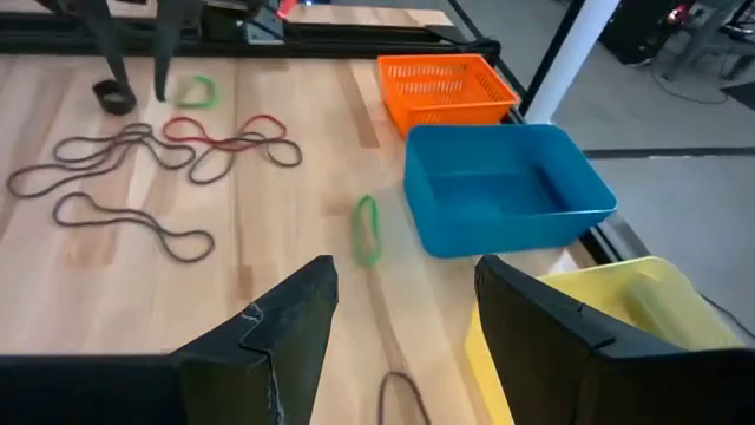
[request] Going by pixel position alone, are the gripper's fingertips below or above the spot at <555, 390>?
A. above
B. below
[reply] A. above
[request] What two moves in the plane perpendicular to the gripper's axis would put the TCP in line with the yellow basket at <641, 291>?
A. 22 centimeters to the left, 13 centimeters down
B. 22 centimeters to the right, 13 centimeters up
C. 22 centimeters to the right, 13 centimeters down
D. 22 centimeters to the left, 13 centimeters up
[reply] C. 22 centimeters to the right, 13 centimeters down
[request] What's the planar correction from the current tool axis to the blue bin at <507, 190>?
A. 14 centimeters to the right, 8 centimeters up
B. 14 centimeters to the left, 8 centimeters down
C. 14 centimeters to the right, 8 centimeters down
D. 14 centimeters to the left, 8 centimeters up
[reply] C. 14 centimeters to the right, 8 centimeters down
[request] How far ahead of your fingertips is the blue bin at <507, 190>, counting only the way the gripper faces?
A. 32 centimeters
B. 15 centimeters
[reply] A. 32 centimeters
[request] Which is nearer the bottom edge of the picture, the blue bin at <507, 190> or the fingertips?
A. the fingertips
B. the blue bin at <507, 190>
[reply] A. the fingertips
